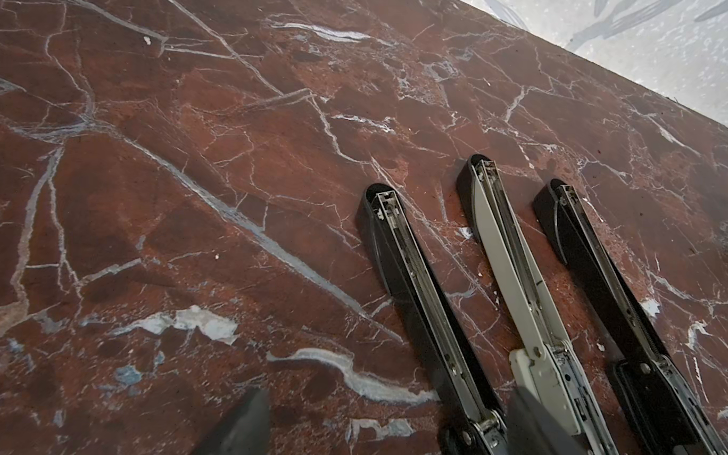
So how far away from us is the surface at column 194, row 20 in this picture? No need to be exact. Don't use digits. Twelve inches
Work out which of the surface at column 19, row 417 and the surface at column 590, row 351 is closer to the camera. The surface at column 19, row 417
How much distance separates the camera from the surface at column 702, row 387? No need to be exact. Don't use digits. Ten inches
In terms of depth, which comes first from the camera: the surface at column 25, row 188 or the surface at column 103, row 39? The surface at column 25, row 188
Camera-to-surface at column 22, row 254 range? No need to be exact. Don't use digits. Seven inches
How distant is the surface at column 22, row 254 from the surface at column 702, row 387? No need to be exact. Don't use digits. Eighteen inches
